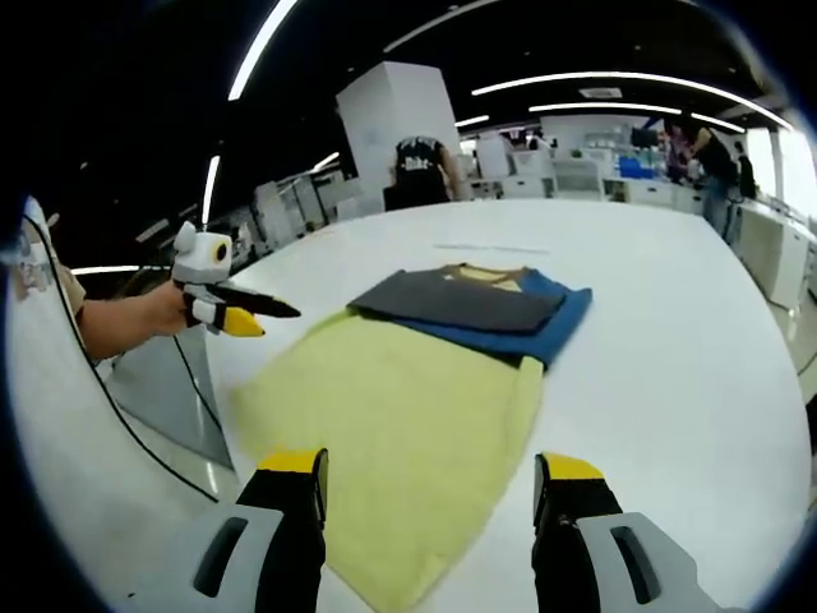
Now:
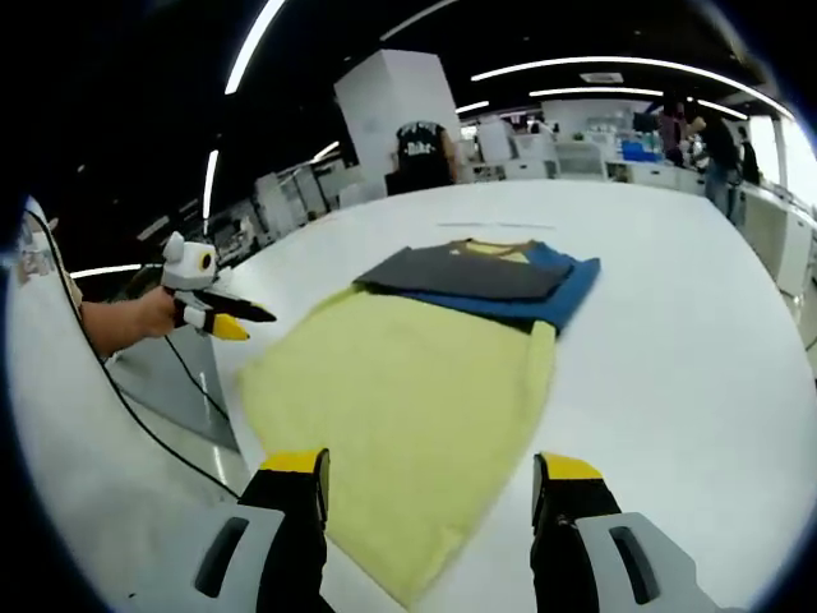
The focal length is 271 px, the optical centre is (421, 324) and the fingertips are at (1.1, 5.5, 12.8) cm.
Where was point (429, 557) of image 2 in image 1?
[417, 579]
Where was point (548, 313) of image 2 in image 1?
[537, 347]
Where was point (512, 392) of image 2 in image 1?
[498, 427]
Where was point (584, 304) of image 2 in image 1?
[574, 337]
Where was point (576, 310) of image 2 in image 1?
[565, 344]
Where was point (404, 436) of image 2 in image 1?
[394, 464]
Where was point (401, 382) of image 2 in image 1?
[392, 413]
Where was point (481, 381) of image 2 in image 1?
[469, 415]
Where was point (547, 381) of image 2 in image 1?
[532, 415]
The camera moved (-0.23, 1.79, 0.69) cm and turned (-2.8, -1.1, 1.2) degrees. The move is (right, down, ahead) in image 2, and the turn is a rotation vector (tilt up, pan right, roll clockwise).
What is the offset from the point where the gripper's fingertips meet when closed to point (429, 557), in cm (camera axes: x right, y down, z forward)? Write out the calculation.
Same point in image 1: (417, 579)
Lens distortion: too large to triangulate
Depth by eye ~ 10.6 cm
Right of the camera ~ 0.5 cm
Down from the camera ~ 12.6 cm
From the fingertips = (right, down, depth) - fingertips = (0.5, 12.6, 10.6) - (1.1, 5.5, 12.8) = (-0.6, 7.1, -2.2) cm
If I closed now, would that point be between the fingertips? no
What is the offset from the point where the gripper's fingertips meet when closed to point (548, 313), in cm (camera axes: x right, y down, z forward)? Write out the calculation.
Same point in image 1: (537, 347)
Lens distortion: too large to triangulate
Depth by eye ~ 23.1 cm
Right of the camera ~ 11.7 cm
Down from the camera ~ -1.0 cm
From the fingertips = (right, down, depth) - fingertips = (11.7, -1.0, 23.1) - (1.1, 5.5, 12.8) = (10.6, -6.5, 10.3) cm
If I closed now, would that point be between the fingertips? no
